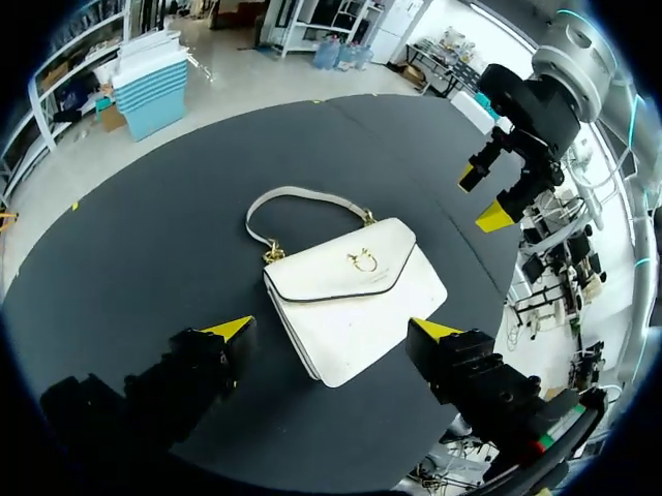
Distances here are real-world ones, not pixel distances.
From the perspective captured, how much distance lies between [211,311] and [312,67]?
3340 millimetres

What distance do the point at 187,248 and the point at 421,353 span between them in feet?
0.893

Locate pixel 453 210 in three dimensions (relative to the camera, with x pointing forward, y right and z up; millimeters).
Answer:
(452, 287, 83)

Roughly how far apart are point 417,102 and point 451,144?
0.833ft

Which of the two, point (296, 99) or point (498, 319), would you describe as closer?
point (498, 319)

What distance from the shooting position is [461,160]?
604 millimetres

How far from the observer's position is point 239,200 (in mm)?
286

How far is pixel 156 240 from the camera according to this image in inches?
8.73

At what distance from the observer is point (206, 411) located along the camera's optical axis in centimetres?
4.5

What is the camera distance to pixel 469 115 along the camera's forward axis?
1028 mm

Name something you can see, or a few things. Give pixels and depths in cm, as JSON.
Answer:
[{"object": "bag", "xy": [351, 296], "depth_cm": 21.5}]

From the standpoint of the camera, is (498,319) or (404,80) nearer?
(498,319)

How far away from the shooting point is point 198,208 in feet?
0.852

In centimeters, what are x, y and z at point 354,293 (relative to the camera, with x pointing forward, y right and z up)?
(21.8, 2.4, -4.9)

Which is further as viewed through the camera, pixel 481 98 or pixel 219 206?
pixel 481 98

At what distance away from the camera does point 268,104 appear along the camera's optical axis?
5.348ft

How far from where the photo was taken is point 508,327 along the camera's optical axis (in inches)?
58.95

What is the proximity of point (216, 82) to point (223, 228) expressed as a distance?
2.416m
